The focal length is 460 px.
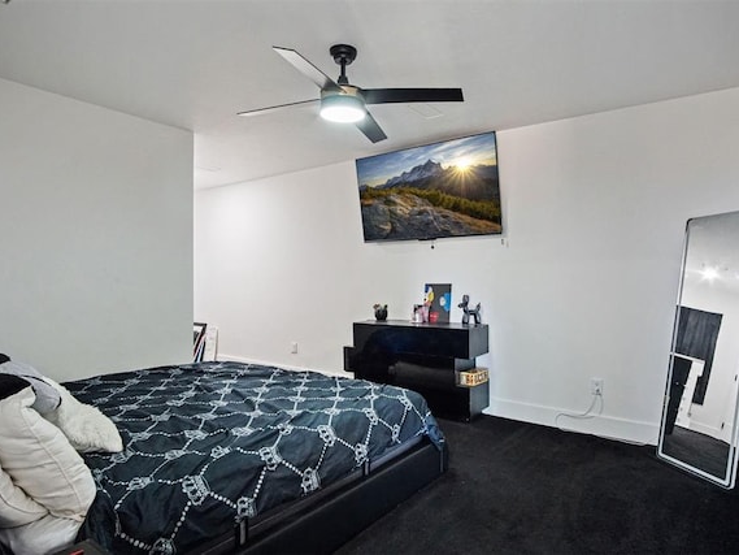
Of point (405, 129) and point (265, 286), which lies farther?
point (265, 286)

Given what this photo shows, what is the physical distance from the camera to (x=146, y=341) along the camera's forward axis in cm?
390

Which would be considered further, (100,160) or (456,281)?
(456,281)

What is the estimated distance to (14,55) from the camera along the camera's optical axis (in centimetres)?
279

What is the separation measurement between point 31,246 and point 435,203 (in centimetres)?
319

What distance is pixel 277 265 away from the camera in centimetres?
578

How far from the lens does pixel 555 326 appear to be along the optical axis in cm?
378

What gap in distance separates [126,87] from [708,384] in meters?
4.34

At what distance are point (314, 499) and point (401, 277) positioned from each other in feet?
9.77

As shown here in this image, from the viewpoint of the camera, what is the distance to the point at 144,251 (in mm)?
3905

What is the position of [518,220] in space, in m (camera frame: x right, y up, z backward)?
(1.32, 0.50, -3.99)

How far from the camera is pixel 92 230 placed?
3580 millimetres

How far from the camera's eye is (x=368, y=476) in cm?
229

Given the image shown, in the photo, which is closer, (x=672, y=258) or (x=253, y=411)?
(x=253, y=411)

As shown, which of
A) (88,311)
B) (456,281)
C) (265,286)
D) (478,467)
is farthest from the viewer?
(265,286)

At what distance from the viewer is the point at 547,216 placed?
3830mm

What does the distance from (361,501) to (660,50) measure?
2.94 metres

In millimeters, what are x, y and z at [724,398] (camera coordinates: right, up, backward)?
(2160, -736, -2698)

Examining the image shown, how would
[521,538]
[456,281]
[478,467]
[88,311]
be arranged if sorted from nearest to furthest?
[521,538] → [478,467] → [88,311] → [456,281]

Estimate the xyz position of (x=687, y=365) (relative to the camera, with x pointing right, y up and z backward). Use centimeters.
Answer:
(214, -59, -299)

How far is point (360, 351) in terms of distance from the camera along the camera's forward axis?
451cm

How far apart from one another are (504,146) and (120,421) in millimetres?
3526

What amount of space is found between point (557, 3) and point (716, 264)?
197 centimetres
